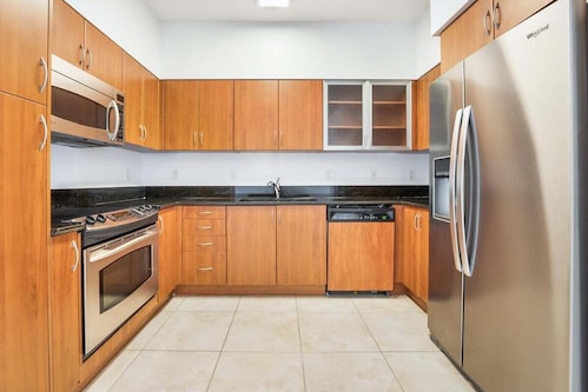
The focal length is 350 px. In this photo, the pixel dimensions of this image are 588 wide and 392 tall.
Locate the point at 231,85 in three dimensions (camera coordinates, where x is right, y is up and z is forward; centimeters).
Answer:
(-63, 111, 346)

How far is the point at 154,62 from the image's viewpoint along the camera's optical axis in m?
3.30

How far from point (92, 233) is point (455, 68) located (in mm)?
2125

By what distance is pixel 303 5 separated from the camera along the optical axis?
3184 millimetres

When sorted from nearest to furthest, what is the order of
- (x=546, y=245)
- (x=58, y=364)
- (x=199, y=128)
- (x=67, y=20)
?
(x=546, y=245), (x=58, y=364), (x=67, y=20), (x=199, y=128)

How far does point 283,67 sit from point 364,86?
2.77ft

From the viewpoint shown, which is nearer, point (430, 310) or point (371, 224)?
point (430, 310)

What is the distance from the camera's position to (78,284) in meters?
1.70

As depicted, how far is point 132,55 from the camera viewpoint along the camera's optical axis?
280 centimetres

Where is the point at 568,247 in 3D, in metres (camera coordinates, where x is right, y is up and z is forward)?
(0.92, -0.17, 1.21)

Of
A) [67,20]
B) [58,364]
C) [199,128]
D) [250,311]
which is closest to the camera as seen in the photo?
[58,364]

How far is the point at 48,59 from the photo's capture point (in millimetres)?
1343

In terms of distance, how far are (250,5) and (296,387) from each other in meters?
3.10

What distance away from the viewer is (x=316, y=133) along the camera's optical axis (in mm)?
3501

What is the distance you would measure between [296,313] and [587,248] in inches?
81.6

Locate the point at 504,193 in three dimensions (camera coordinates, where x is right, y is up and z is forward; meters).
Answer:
(0.88, 0.01, 1.50)

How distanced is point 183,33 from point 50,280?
2.90 metres

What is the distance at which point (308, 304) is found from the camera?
309cm

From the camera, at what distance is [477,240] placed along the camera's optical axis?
5.51ft

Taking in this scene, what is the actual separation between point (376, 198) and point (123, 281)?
2583 millimetres

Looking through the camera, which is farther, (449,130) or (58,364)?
(449,130)

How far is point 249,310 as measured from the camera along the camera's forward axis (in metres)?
2.93

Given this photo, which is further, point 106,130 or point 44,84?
point 106,130
